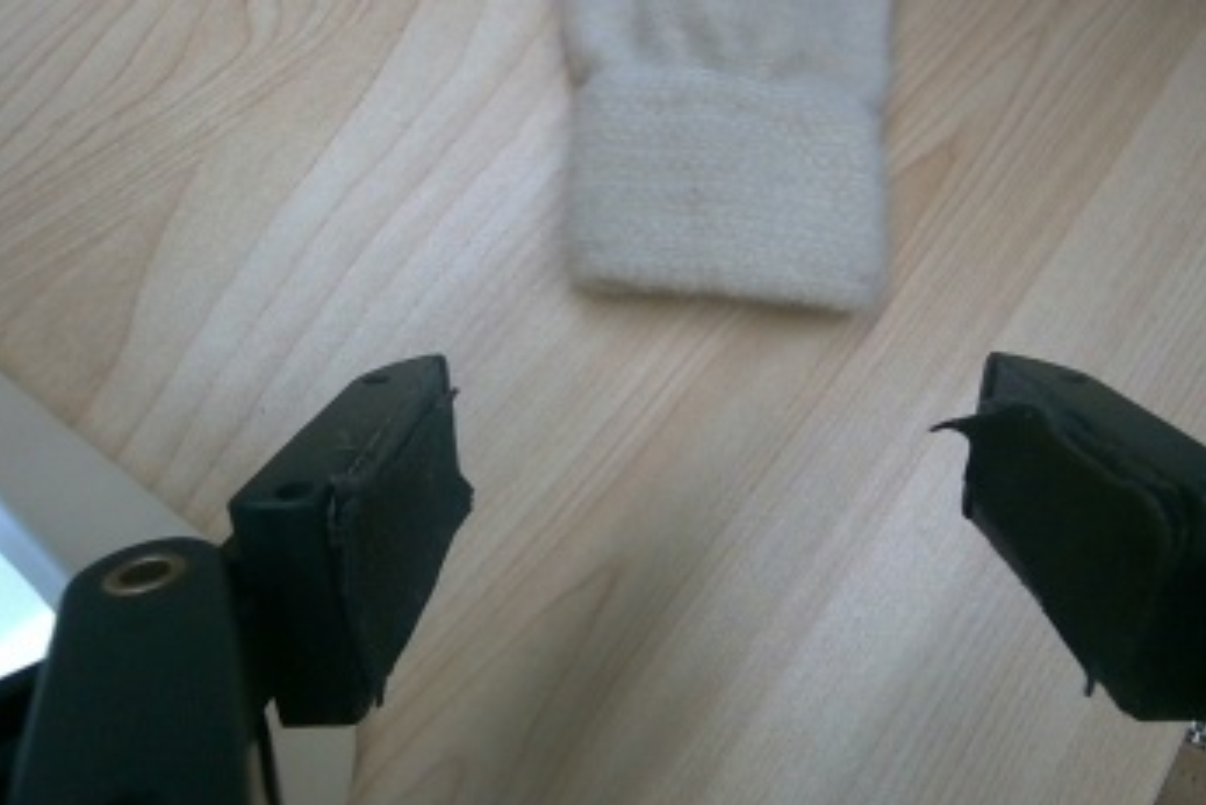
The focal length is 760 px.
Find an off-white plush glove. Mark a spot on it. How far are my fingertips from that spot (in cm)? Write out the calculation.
Where the fingertips would meet: at (696, 385), depth: about 10.8 cm
Off-white plush glove: at (726, 200), depth: about 17.2 cm
Forward = object depth - fingertip depth = 17.2 - 10.8 = 6.4 cm
Right of the fingertips: about 1.0 cm
Down from the fingertips: about -4.5 cm
Distance = sqrt(forward^2 + right^2 + down^2) = sqrt(6.4^2 + 1.0^2 + (-4.5)^2) = 7.9 cm
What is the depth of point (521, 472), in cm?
16.6
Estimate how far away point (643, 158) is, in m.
0.17
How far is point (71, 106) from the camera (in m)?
0.18
